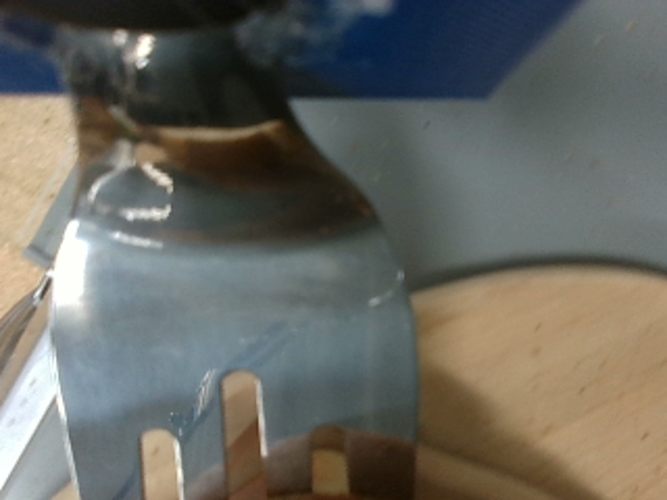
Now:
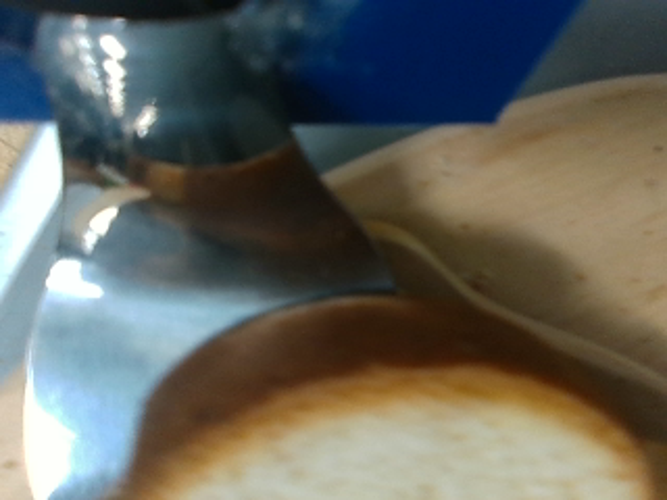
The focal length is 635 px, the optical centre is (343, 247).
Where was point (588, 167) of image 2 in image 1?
[486, 341]
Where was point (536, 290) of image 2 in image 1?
[451, 435]
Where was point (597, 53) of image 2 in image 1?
[496, 239]
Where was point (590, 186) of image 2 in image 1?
[489, 355]
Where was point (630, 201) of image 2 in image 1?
[520, 364]
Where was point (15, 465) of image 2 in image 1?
out of view
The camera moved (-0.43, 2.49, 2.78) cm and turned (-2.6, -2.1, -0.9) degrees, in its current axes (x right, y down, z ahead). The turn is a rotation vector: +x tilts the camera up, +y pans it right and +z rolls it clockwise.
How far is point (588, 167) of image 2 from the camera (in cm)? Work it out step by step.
Match in image 1: (486, 341)
Lens distortion: small
Without the rotation = (486, 341) rotated by (2.6, 2.1, 0.9) degrees = (508, 315)
Shift in y = 315 - 167 = 148 px
Pixels from centre = 315 - 247 = 68 px
Depth = (focal length × move down - pixels from centre × move ahead) / shift = (635 × 2.49 - 68 × 2.78) / 148 = (1581.15 - 189.04) / 148 = 1392.11 / 148 = 9.4 cm
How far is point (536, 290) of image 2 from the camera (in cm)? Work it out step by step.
Match in image 1: (451, 435)
Lens distortion: small
Without the rotation = (451, 435) rotated by (2.6, 2.1, 0.9) degrees = (471, 407)
Shift in y = 407 - 290 = 117 px
Pixels from centre = 407 - 247 = 160 px
Depth = (focal length × move down - pixels from centre × move ahead) / shift = (635 × 2.49 - 160 × 2.78) / 117 = (1581.15 - 444.8) / 117 = 1136.35 / 117 = 9.7 cm
